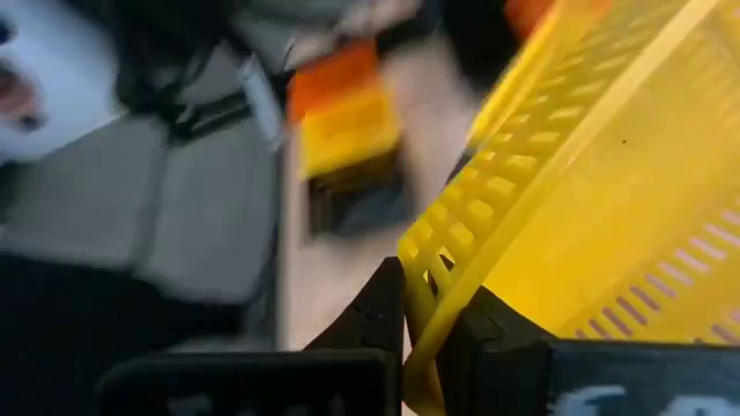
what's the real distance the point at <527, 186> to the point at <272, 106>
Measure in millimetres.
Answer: about 682 mm
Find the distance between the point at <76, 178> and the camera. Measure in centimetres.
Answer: about 269 cm
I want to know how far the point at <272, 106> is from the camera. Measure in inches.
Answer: about 27 in
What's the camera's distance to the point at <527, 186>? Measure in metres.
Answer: about 0.07 m
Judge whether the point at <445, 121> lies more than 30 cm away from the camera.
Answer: yes
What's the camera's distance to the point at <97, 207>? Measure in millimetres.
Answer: about 2420 mm
